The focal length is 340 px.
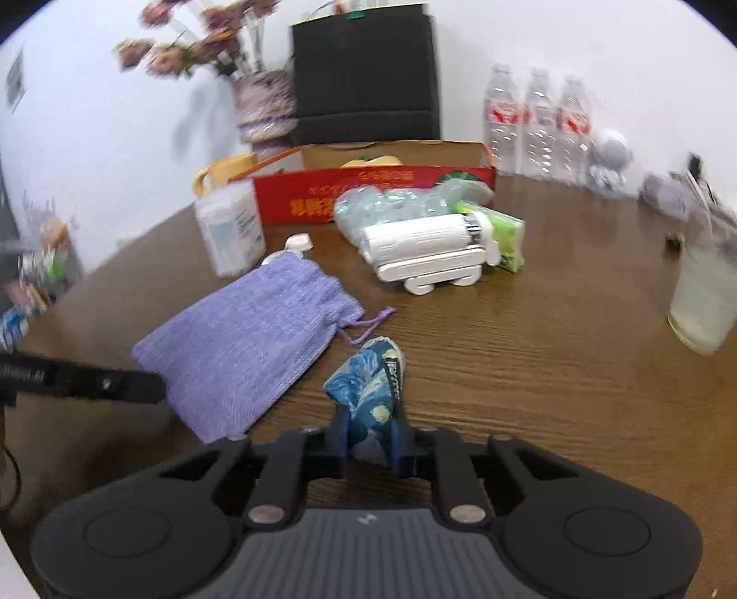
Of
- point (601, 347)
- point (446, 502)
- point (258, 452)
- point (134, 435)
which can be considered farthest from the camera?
point (601, 347)

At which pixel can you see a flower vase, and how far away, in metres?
[262, 106], 0.528 metres

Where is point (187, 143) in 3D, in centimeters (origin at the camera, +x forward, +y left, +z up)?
(73.5, 49.9, 51.4)

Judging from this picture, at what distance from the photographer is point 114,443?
0.166 meters

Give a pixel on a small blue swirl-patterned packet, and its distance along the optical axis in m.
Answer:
(369, 383), 0.131 m

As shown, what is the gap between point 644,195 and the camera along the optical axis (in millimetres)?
484

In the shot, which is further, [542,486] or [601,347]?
[601,347]

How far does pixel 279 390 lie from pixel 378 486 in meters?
0.080

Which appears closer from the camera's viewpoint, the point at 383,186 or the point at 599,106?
the point at 383,186

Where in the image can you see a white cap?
(297, 242)

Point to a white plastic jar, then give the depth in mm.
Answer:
[230, 226], 281 mm

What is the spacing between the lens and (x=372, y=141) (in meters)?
0.529

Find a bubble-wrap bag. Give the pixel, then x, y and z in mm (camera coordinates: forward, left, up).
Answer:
(391, 207), at (304, -19, 115)

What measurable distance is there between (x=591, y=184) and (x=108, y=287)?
0.813 m

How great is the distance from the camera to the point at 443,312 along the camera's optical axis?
0.797ft

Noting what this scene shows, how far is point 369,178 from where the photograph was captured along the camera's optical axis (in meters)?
0.346

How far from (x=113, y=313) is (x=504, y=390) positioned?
0.373 m

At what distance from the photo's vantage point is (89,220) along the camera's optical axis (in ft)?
3.417

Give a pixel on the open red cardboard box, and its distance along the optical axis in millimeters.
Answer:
(299,192), 375 millimeters

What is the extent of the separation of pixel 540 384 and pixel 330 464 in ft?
0.473

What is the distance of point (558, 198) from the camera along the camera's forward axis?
457 millimetres

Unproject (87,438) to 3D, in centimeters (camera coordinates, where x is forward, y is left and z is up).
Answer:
(16.8, 19.6, -7.4)

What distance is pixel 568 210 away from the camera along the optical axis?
411mm
